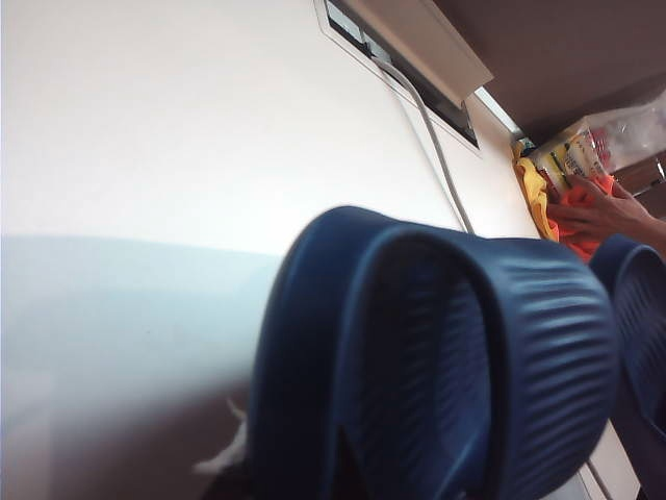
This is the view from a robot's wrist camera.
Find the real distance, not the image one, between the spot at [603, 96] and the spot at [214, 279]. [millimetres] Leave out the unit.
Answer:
873
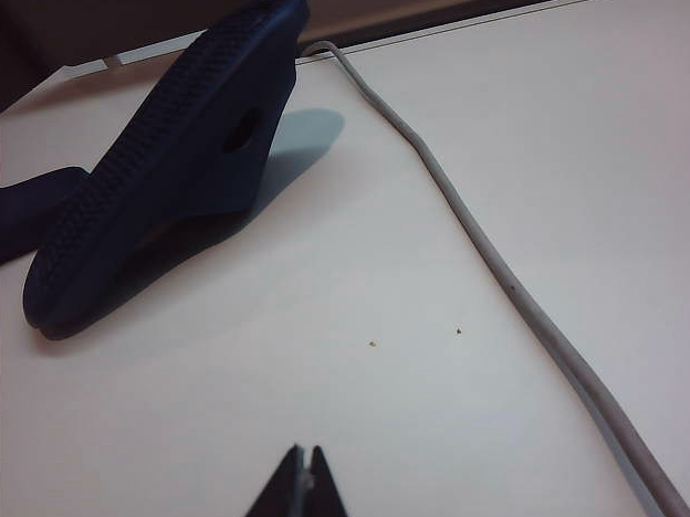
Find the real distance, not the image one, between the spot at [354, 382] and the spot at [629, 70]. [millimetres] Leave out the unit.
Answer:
291
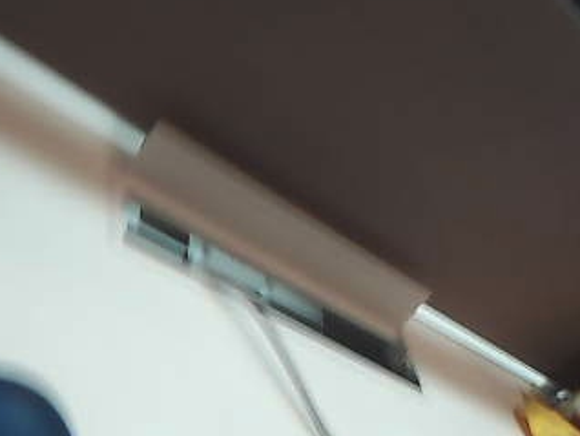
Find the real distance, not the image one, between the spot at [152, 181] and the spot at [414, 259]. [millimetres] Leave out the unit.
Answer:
310
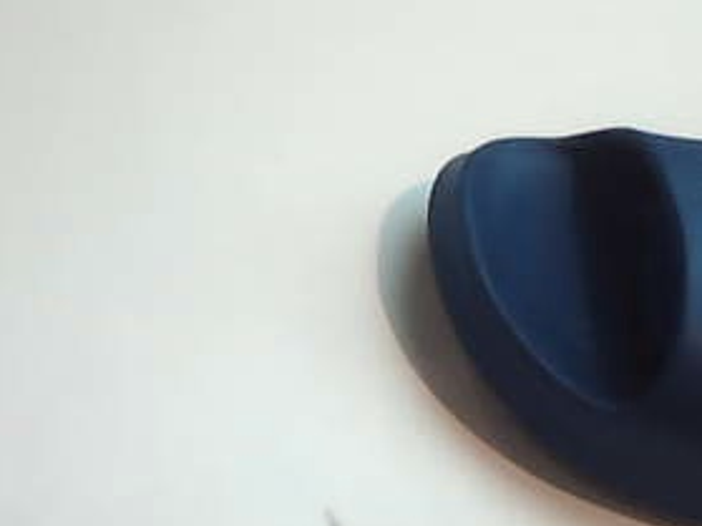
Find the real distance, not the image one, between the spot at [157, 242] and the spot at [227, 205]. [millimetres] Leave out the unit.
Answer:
24
